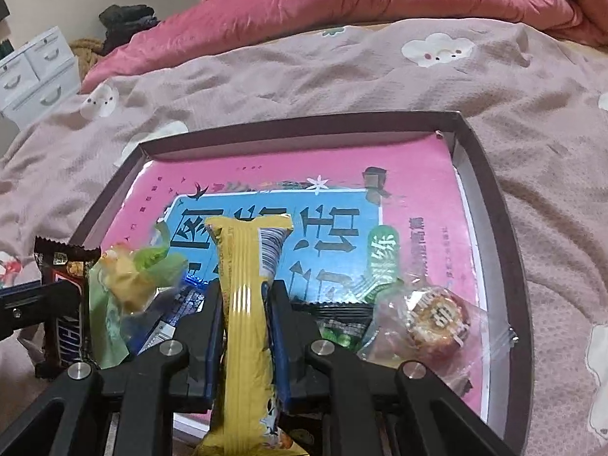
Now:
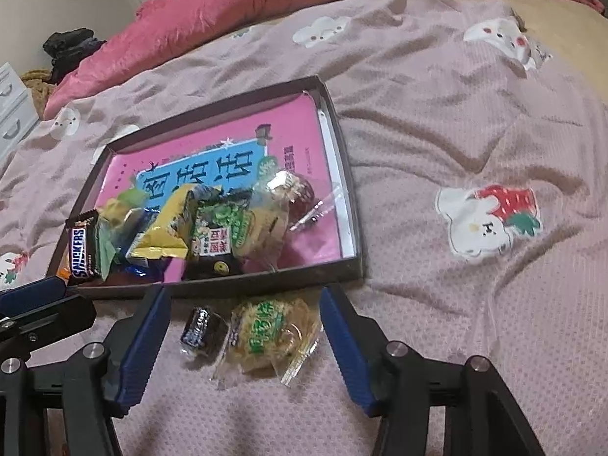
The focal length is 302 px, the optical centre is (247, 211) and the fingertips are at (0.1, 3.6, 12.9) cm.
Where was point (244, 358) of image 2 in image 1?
out of view
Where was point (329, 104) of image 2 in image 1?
[479, 164]
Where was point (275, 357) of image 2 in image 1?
out of view
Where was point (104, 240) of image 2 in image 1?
[110, 325]
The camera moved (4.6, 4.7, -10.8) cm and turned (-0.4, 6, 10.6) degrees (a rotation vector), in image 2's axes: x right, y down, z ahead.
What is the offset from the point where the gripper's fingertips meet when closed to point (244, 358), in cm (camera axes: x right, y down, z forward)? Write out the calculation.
In image 1: out of view, so can't triangulate
Depth ≈ 16.4 cm
Right of the camera ≈ -0.2 cm
Down from the camera ≈ 8.6 cm
Offset = (right, down, depth) - fingertips = (-0.2, 8.6, 16.4) - (0.1, 3.6, 12.9) = (-0.3, 5.0, 3.5) cm
Between the fingers? no
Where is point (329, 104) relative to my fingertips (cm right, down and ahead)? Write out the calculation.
In image 1: (479, 164)
Lens distortion: too large to triangulate
Depth ≈ 26.7 cm
Right of the camera ≈ 7.8 cm
Down from the camera ≈ -10.2 cm
Offset = (right, down, depth) - fingertips = (7.8, -10.2, 26.7) - (0.1, 3.6, 12.9) = (7.7, -13.8, 13.8) cm
Between the fingers? no
